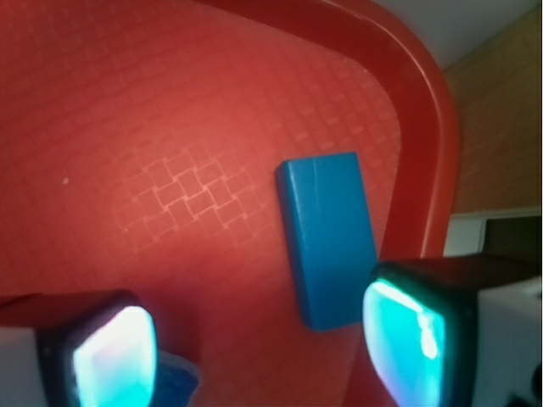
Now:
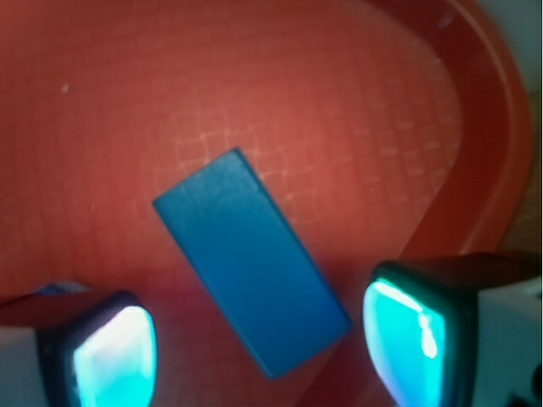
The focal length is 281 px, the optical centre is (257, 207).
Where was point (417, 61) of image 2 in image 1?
[342, 70]
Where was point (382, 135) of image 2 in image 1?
[335, 137]
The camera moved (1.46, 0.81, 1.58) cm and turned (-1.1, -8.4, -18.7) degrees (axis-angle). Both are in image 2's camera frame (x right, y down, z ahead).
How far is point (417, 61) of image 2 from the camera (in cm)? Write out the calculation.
Same point in image 1: (342, 70)
Lens distortion: too large to triangulate
Depth by eye ≈ 9.7 cm
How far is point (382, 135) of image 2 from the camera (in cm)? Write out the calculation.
Same point in image 1: (335, 137)
Lens distortion: small
Corrected for the turn = (335, 137) rotated by (1.1, 8.4, 18.7) degrees = (402, 165)
Parallax in y = 165 - 135 = 30 px
Pixels from centre = 165 - 207 = -42 px
Depth = (focal length × move down - pixels from centre × move ahead) / parallax = (281 × 0.81 - (-42) × 1.58) / 30 = (227.61 - (-66.36)) / 30 = 293.97 / 30 = 9.8 cm
